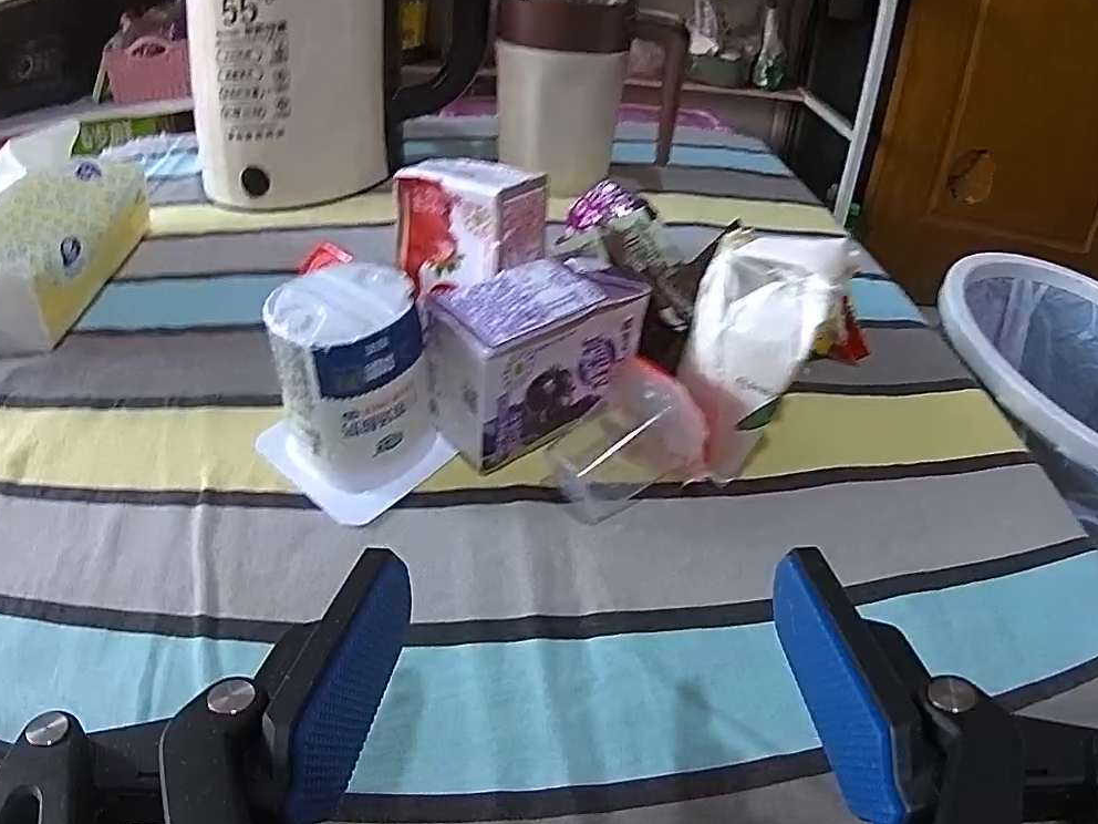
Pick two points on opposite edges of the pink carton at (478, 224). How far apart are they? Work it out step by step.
Actual size: about 6.0 cm
Edge pixels: (397, 227), (546, 222)
Apparent size = sqrt((546 - 397)^2 + (227 - 222)^2) = 149 px
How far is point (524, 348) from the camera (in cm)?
20.6
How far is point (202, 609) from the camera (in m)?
0.17
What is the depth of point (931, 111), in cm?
115.0
